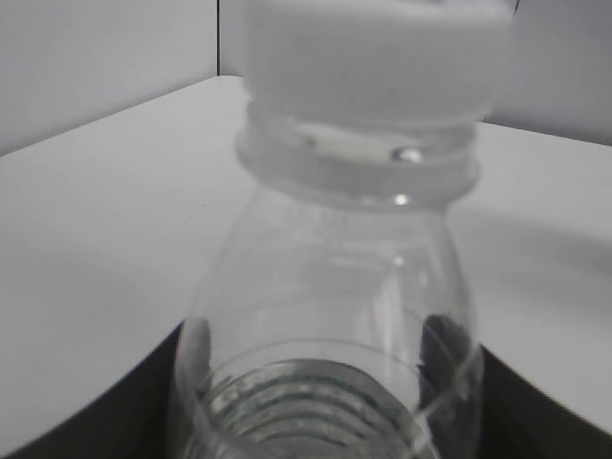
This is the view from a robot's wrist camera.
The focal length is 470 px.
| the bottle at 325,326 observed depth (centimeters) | 27.1 |
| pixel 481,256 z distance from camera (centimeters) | 35.0 |
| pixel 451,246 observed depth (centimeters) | 35.8 |
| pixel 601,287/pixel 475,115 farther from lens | pixel 475,115 |
